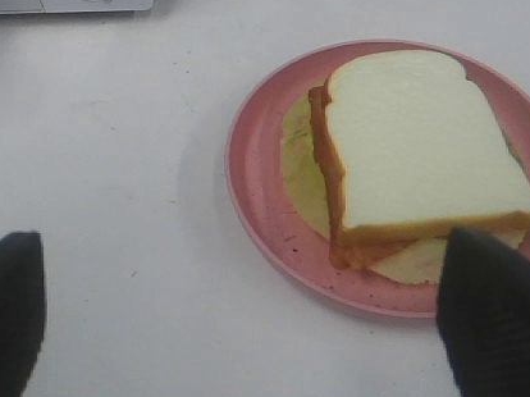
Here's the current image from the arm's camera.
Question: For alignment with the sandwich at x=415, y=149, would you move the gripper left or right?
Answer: Right.

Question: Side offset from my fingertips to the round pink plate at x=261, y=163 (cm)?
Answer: 1.9 cm right.

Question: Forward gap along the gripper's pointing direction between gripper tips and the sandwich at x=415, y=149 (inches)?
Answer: About 9.4 in.

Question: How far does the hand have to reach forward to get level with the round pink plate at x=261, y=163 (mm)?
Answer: About 287 mm.

